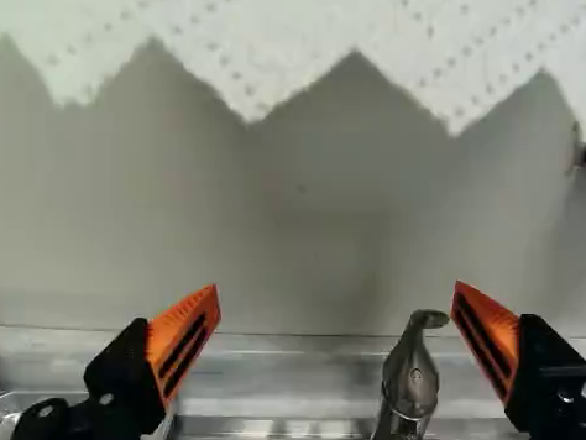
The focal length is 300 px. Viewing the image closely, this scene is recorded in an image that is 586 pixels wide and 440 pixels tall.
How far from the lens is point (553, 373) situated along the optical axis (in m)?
0.095

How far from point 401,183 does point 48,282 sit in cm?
39.4

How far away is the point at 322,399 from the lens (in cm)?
39.0

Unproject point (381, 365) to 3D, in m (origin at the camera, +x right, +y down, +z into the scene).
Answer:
(0.111, 0.183, 0.358)

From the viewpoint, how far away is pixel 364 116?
9.13 inches

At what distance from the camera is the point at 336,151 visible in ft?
0.816

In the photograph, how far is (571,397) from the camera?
0.091 m

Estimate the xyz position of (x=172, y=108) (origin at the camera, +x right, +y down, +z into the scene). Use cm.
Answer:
(-9.2, -8.7, 24.5)

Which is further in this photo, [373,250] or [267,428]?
[267,428]

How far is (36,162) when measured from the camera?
283 mm

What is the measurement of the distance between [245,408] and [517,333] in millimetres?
376

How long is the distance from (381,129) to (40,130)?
0.277 meters

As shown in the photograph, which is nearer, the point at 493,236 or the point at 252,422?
the point at 493,236

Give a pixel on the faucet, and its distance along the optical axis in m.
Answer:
(408, 388), 0.227 m

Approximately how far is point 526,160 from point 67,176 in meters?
0.404

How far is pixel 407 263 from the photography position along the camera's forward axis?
304 millimetres

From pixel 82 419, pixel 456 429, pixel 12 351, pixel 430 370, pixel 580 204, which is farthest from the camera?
pixel 12 351

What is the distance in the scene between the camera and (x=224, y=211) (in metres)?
0.291
